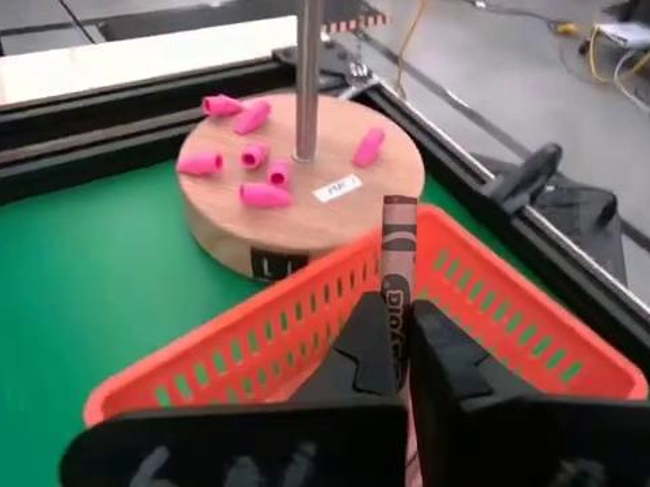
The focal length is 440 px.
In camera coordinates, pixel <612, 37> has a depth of 229.2 cm.
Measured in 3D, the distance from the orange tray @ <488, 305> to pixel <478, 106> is 204.7 cm.
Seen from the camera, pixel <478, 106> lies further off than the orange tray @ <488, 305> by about 182.1 cm.
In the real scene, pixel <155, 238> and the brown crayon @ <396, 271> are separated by 18.2 cm, point to point.
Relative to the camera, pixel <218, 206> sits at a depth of 21.9 cm.
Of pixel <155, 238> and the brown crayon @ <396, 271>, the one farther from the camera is pixel <155, 238>.
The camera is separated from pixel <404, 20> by 260.8 cm.
